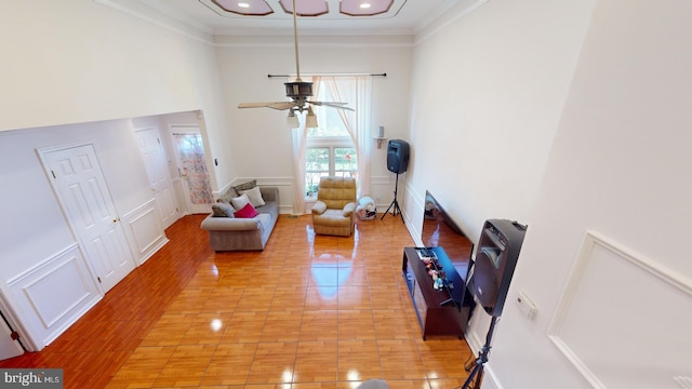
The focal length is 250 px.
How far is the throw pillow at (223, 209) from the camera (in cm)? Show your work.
Opposite edges: (211, 209), (234, 210)
True size: about 36.9 cm
Size in pixels = sqrt((234 - 211)^2 + (210 - 209)^2) = 23 px
Depth = focal length * true size / size in pixels = 250 * 36.9 / 23 = 401.1 cm
